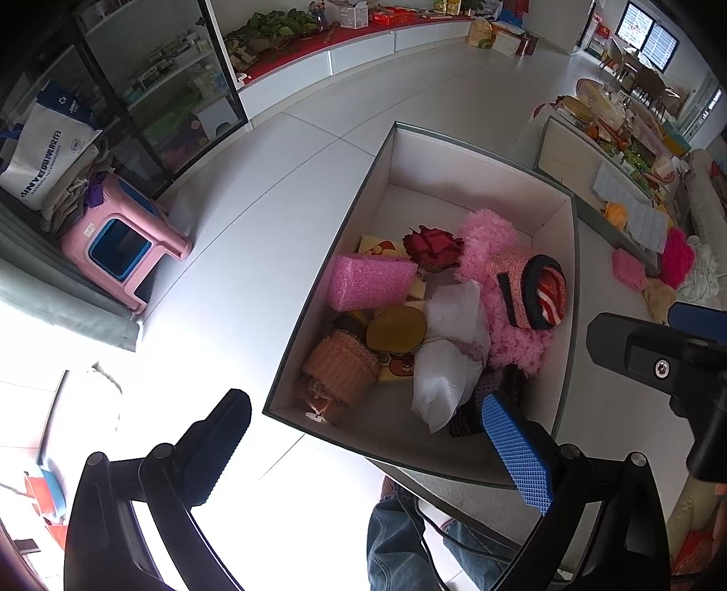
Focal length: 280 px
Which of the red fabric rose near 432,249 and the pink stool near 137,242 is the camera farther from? The pink stool.
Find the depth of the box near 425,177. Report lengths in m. 0.271m.
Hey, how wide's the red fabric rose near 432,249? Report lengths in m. 0.035m.
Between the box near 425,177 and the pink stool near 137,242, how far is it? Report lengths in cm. 111.8cm.
